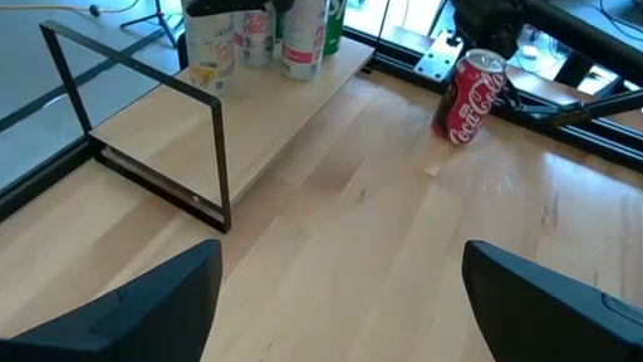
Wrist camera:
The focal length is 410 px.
From this vantage point, how far off is pixel column 348, row 21?
a: 77.8 cm b: 131.1 cm c: 220.9 cm d: 372.2 cm
a
please estimate depth for pixel column 412, row 177
a: 92.6 cm b: 31.8 cm c: 54.3 cm d: 18.6 cm
c
is the camera less than 30 cm away from pixel column 411, row 170
a: Yes b: No
b
Looking at this photo, what's the depth of pixel column 425, row 156?
a: 27.4 cm b: 6.3 cm c: 57.3 cm d: 13.1 cm
c
Say whether pixel column 40, row 59 sits closer to the lens than pixel column 549, row 231 does.
a: No b: Yes
a
